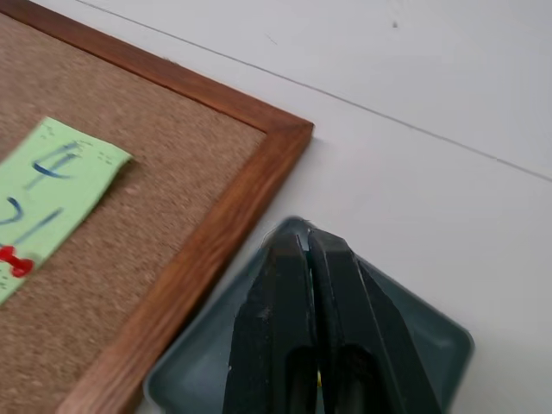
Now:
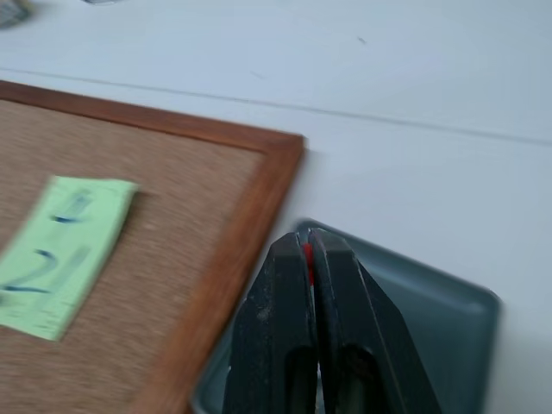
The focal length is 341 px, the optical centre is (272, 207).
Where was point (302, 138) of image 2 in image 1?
[312, 126]
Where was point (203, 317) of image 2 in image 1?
[169, 302]
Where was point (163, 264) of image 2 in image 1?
[138, 235]
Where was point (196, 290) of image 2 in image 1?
[167, 271]
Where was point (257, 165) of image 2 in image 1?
[256, 145]
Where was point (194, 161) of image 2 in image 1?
[191, 127]
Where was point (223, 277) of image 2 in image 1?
[198, 263]
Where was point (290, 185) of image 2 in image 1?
[287, 174]
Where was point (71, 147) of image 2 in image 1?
[59, 82]
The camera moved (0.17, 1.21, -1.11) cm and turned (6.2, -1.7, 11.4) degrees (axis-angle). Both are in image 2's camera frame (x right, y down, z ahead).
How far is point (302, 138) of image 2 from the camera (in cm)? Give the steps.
Same point in image 1: (312, 126)
Lens distortion: small
Without the rotation = (312, 126) rotated by (-6.2, 1.7, -11.4) degrees = (308, 157)
Disparity in y = 157 - 138 = 19 px
Pixels from centre = 157 - 207 = -50 px
Depth = (focal length * move down - pixels from centre * move ahead) / disparity = (341 * 1.21 - (-50) * (-1.11)) / 19 = (412.61 - 55.5) / 19 = 357.11 / 19 = 18.8 cm
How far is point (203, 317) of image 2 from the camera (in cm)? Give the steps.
Same point in image 1: (169, 302)
Lens distortion: small
Without the rotation = (169, 302) rotated by (-6.2, 1.7, -11.4) degrees = (201, 360)
Disparity in y = 360 - 317 = 43 px
Pixels from centre = 360 - 207 = 153 px
Depth = (focal length * move down - pixels from centre * move ahead) / disparity = (341 * 1.21 - 153 * (-1.11)) / 43 = (412.61 - (-169.83)) / 43 = 582.44 / 43 = 13.5 cm
